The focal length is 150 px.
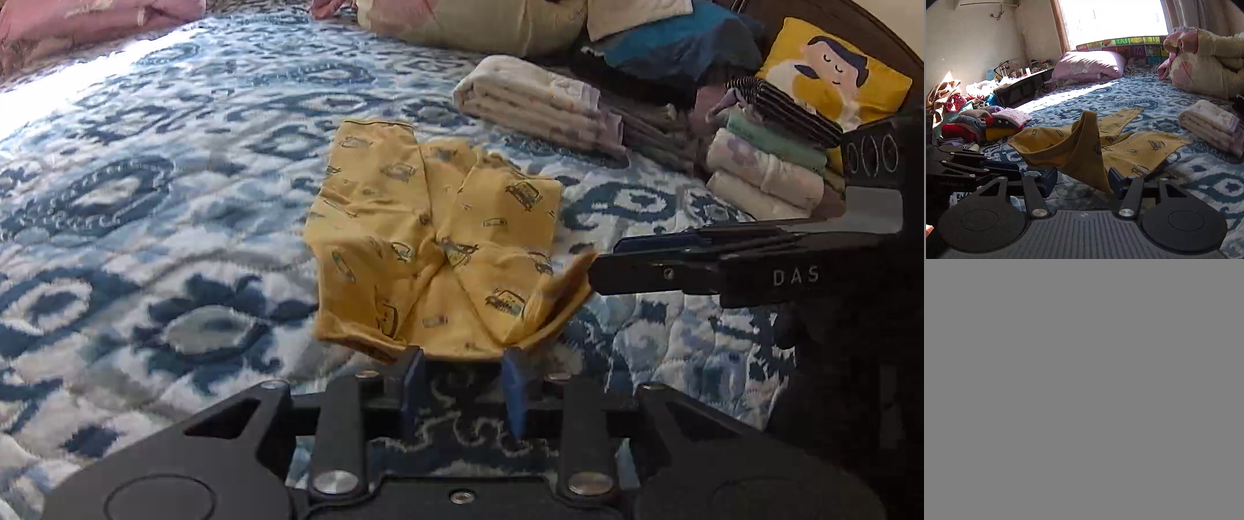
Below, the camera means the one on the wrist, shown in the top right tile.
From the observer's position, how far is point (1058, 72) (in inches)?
52.23

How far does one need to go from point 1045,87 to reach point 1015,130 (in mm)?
1327

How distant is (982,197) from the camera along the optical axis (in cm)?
5.7

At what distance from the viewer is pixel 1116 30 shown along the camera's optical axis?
1432mm

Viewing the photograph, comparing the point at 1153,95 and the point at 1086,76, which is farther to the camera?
the point at 1086,76

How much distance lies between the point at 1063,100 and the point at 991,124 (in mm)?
503

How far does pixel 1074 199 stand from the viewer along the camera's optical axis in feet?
0.92

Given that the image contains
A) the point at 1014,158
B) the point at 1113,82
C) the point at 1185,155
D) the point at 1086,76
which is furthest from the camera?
the point at 1086,76

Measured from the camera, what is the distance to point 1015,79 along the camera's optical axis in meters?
1.42

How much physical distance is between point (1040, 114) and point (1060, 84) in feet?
2.45

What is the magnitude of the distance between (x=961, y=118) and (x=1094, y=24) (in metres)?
1.77

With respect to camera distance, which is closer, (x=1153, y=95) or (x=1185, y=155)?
(x=1185, y=155)

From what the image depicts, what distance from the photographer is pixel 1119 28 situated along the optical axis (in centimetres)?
140.5

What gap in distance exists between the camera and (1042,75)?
212.7cm

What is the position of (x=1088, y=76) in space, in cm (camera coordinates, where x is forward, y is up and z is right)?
(125.8, 52.4, 5.0)

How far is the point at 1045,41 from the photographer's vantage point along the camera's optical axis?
71.97 inches

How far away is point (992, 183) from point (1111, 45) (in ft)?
5.95

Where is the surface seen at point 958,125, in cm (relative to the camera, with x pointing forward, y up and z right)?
(51.6, 4.3, -58.9)

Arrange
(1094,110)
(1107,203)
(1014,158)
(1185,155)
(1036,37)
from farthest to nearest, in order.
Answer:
(1036,37) → (1094,110) → (1014,158) → (1185,155) → (1107,203)

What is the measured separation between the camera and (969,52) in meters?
1.24

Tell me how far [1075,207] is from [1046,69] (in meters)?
1.87

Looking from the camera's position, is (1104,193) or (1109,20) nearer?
(1104,193)

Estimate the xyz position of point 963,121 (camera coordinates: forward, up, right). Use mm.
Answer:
(518, 61, -552)
